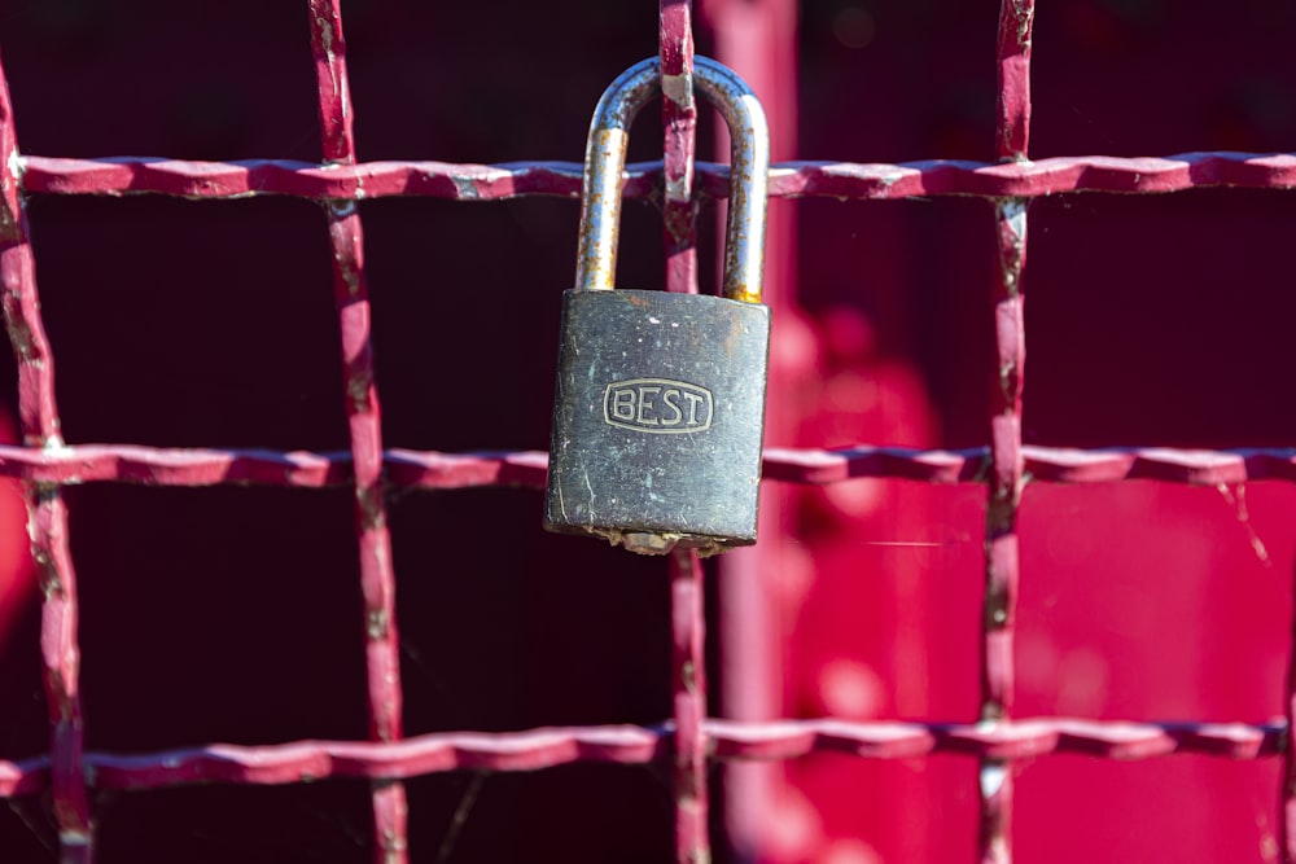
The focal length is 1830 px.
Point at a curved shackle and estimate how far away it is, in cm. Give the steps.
Position in the image: (614, 166)
Edges: (576, 285), (754, 96)
Apparent size = sqrt((754 - 576)^2 + (285 - 96)^2) = 260 px
Physical size ≈ 4.8 cm
Depth = focal length * physical size / apparent size = 1830 * 4.8 / 260 = 33.8 cm
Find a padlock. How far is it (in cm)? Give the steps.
Position in the image: (665, 356)
Edges: (649, 551), (696, 57)
Apparent size = sqrt((696 - 649)^2 + (551 - 57)^2) = 496 px
Physical size ≈ 9.0 cm
Depth = focal length * physical size / apparent size = 1830 * 9.0 / 496 = 33.2 cm
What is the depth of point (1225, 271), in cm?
43.1
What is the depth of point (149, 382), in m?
0.45
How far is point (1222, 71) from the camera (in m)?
0.42
